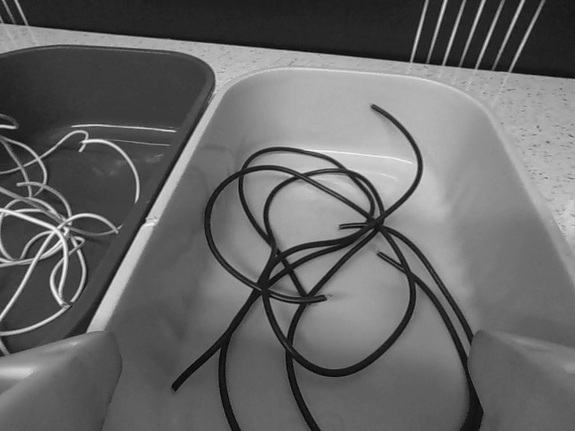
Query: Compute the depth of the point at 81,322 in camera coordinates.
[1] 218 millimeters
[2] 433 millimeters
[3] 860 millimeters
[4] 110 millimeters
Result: 4
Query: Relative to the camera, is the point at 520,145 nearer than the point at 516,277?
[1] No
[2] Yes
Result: 1
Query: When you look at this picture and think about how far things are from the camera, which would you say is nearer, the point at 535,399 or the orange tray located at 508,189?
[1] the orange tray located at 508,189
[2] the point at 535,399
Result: 2
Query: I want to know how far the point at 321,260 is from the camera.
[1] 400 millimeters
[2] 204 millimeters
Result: 2
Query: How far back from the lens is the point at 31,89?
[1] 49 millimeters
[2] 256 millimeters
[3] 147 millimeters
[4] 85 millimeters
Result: 2
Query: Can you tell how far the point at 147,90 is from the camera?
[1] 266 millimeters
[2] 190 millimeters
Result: 1
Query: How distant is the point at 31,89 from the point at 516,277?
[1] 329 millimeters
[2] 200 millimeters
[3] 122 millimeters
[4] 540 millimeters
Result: 1
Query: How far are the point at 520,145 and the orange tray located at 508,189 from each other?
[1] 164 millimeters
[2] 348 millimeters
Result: 1
